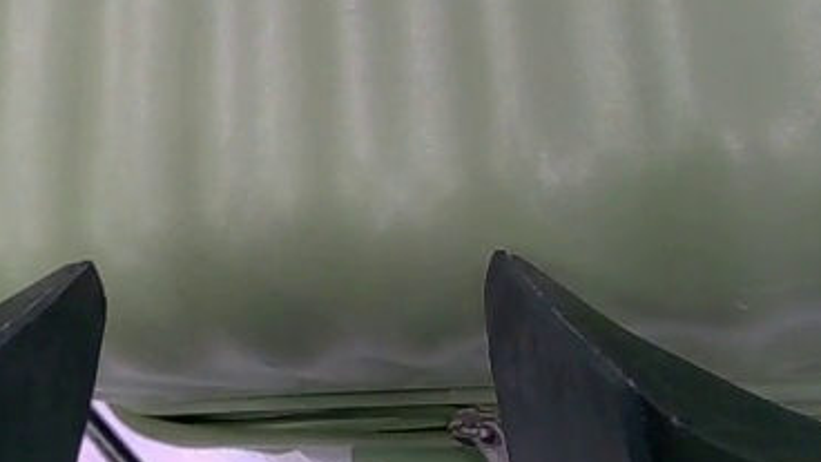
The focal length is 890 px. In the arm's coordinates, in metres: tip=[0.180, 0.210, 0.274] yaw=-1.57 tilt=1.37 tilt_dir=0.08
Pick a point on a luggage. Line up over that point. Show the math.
Luggage: at (728, 41)
Going straight down, the gripper lands at: (335, 306)
Offset right in the image ≈ 0.076 m
Offset up in the image ≈ 0.035 m
Image right, in the arm's axes = (cos(yaw), sin(yaw)) = (cos(-1.57), sin(-1.57)) = (0.001, -1.000)
Image up, in the arm's axes = (-sin(yaw), cos(yaw)) = (1.000, 0.001)
Move = offset right × image right + offset up × image up = 0.076 × (0.001, -1.000) + 0.035 × (1.000, 0.001) = (0.035, -0.076) m
Target = tip + move = (0.180, 0.210) + (0.035, -0.076) = (0.215, 0.134) m
Distance to move = √(0.035² + (-0.076)²) = 0.084 m
Already lined up (within 0.02 m)? 0.084 ≥ 0.02, so no
